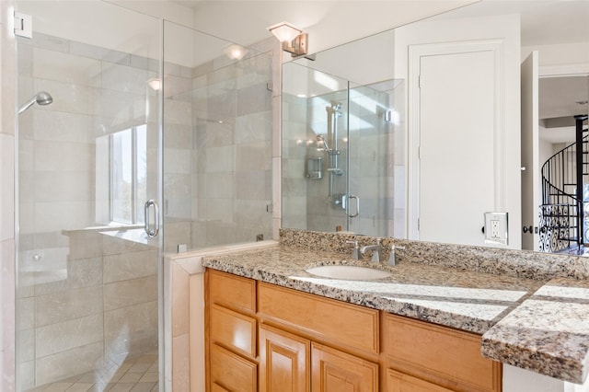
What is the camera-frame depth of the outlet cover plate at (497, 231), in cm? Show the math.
Edge pixels: (496, 211), (496, 245)
Actual size across the line of sight ≈ 14.1 cm
Apparent size = 245 - 211 = 34 px
Focal length ≈ 370 px
Distance = focal length · actual size / apparent size = 370 · 14.1 / 34 = 153.4 cm
